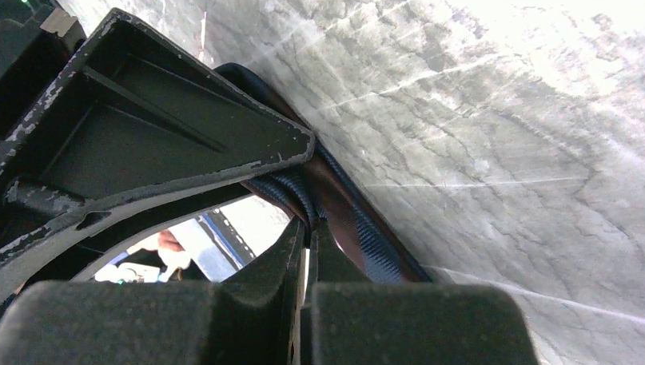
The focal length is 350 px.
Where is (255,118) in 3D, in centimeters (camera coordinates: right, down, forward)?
(-2.6, -2.4, 13.2)

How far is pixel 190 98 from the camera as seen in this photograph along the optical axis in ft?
0.412

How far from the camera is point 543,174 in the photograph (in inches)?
3.30

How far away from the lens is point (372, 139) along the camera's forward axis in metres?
0.122

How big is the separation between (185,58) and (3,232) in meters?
0.074

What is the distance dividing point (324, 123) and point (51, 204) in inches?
3.59

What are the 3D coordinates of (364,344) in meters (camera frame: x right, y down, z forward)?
(0.004, 0.014, 0.030)

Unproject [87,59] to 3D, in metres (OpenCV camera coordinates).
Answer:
(-0.070, -0.037, 0.103)

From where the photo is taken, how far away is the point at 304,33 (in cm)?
11.7

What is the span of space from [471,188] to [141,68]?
0.390ft

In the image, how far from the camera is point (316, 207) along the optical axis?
0.138 meters

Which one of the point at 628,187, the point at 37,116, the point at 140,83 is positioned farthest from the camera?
the point at 140,83

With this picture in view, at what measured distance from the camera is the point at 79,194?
100 mm

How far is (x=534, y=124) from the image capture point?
0.258 ft

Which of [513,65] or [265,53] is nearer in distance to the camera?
[513,65]

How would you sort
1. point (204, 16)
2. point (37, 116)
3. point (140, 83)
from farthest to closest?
point (204, 16), point (140, 83), point (37, 116)

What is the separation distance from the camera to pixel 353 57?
0.107 metres

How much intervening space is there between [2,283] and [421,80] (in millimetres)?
125

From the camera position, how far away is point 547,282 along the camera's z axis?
0.101 m

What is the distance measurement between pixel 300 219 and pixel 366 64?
0.063m

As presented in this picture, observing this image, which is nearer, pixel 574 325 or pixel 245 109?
pixel 574 325

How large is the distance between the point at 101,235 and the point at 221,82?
81mm
